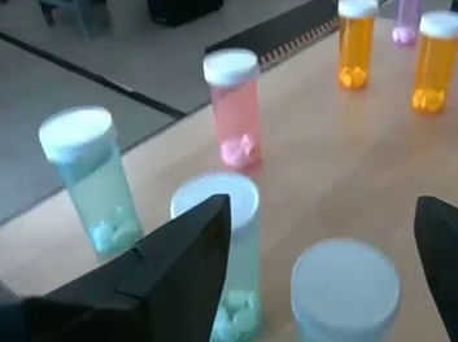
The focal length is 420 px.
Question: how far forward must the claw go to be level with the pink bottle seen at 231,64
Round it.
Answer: Still 11 centimetres.

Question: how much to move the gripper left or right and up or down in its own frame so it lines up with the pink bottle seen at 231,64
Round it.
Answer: It's 4 centimetres to the left and 2 centimetres up in the gripper's frame.

